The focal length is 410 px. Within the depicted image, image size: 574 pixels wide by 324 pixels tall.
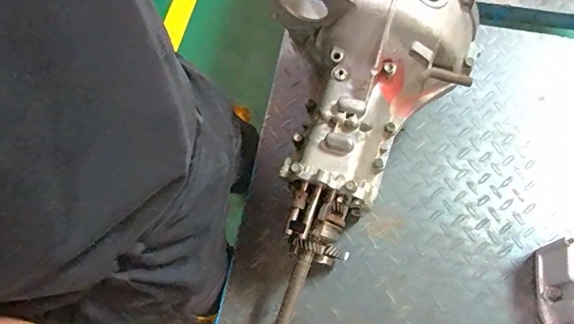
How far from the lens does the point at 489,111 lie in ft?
2.37

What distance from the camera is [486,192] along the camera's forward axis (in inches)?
26.42

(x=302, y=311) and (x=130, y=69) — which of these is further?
(x=302, y=311)

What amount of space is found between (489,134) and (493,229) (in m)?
0.17

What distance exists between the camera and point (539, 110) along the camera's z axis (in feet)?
2.34

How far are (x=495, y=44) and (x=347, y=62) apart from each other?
41.2 centimetres

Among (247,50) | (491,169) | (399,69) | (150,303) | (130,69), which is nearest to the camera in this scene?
(130,69)

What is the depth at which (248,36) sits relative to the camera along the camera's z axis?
5.842 ft

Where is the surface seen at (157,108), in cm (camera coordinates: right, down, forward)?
(-9.4, -3.9, 32.3)

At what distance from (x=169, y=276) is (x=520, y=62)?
712 millimetres

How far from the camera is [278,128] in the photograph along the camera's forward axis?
72.5 centimetres

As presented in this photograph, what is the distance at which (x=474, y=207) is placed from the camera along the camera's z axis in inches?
26.12

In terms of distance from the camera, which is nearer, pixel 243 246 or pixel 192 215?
pixel 192 215

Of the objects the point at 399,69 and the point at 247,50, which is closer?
the point at 399,69

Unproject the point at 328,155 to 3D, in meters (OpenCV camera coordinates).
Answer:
(0.053, -0.008, 0.515)

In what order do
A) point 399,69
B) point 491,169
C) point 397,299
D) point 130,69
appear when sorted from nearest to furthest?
point 130,69 → point 399,69 → point 397,299 → point 491,169

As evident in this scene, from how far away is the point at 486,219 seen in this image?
654mm

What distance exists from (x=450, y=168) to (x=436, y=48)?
0.25 meters

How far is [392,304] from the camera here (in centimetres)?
61.4

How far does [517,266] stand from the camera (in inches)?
24.37

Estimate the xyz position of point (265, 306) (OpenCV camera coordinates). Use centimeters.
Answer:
(-3.1, 21.9, 62.1)

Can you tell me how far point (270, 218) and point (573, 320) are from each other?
467 mm

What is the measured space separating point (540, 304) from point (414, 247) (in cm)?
20.3
